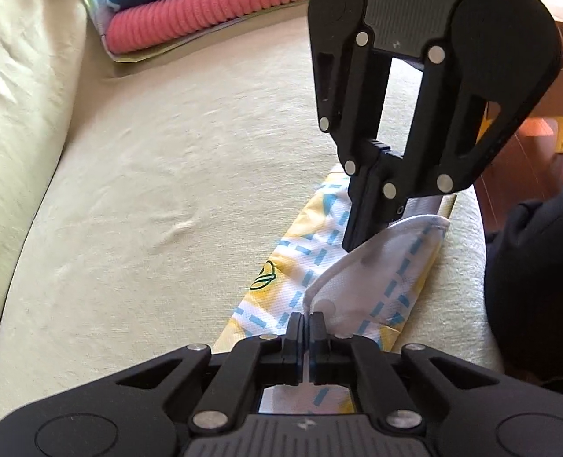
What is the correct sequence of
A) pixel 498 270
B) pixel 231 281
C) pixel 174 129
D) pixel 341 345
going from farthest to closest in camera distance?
pixel 174 129 > pixel 231 281 > pixel 498 270 > pixel 341 345

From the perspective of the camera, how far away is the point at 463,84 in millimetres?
109

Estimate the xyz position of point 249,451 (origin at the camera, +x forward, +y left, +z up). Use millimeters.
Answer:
(49, 7, -40)

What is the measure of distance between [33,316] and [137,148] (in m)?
0.230

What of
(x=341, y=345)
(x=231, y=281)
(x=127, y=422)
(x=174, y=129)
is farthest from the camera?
(x=174, y=129)

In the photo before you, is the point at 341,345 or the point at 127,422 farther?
the point at 341,345

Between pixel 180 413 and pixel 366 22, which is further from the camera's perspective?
pixel 366 22

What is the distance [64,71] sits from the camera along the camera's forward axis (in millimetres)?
435

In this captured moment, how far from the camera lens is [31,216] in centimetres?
36.9

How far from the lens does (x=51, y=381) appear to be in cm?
22.5

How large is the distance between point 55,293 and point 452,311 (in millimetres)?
356

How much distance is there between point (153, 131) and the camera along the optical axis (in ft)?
1.223

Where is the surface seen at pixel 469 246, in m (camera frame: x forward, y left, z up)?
(0.195, -0.125, -0.011)

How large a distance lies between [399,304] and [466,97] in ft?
0.386

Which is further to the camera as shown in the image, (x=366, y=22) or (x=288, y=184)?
(x=288, y=184)

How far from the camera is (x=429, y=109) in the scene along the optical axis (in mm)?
125

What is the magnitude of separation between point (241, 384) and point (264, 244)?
6.21 inches

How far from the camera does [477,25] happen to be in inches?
3.68

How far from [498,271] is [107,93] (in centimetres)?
66.3

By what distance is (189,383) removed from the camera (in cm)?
7.5

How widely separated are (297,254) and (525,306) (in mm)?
149

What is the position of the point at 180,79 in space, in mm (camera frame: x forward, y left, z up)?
(434, 151, 219)

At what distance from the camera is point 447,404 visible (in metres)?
0.057
